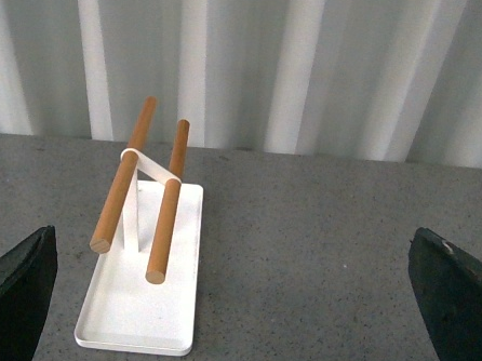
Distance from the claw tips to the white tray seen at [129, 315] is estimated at 348 mm.
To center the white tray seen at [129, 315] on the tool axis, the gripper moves 67 mm to the left and 272 mm down.
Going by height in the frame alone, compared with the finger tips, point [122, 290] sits lower.
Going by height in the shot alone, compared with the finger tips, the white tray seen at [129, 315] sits lower.
